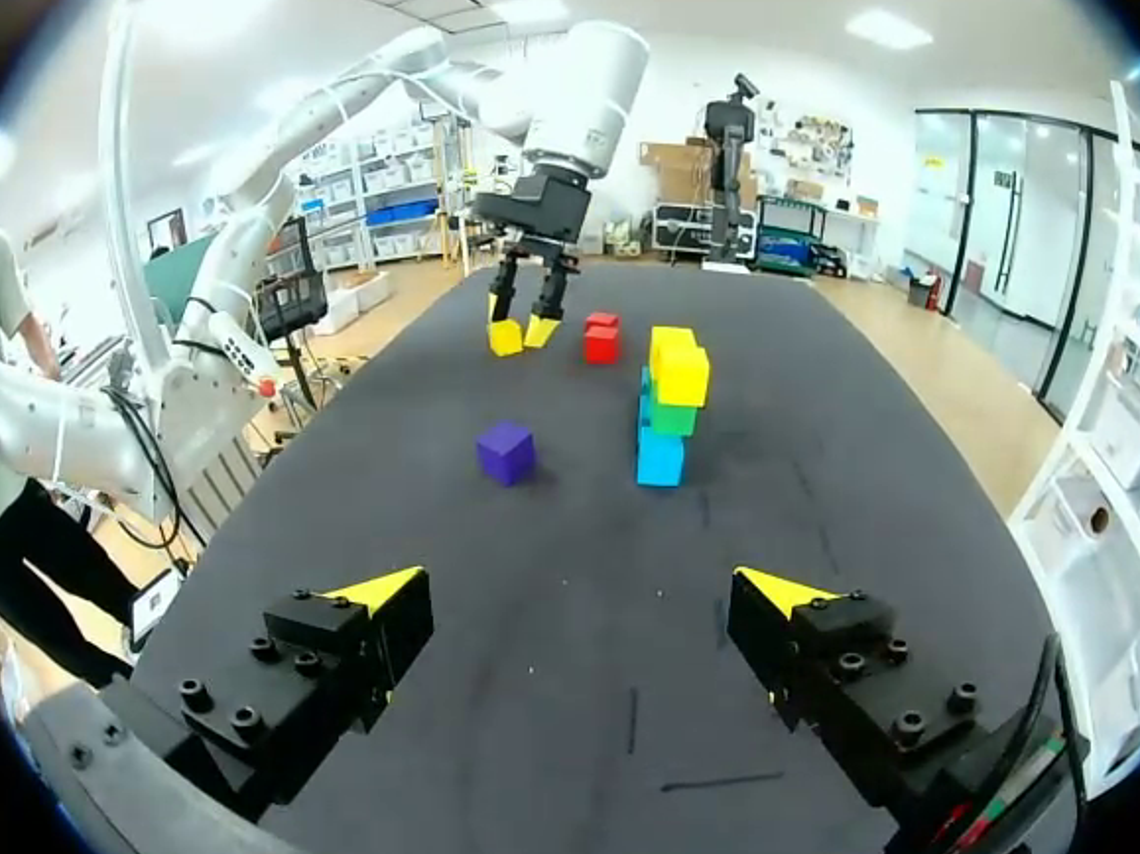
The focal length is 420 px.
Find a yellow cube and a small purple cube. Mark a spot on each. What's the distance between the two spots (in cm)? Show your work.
Yellow cube: pixel (682, 384), depth ≈ 26.0 cm
Small purple cube: pixel (506, 447), depth ≈ 28.2 cm
Difference across the image ≈ 12.3 cm
Depth difference = 28.2 - 26.0 = 2.2 cm
Distance = sqrt(difference across the image^2 + depth difference^2) = sqrt(12.3^2 + 2.2^2) = 12.5 cm
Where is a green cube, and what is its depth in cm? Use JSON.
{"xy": [672, 422], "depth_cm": 27.3}
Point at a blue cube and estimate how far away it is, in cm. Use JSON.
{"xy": [658, 463], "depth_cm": 28.6}
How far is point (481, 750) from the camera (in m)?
0.146
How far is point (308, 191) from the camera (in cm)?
364.3
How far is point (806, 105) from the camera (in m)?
3.160
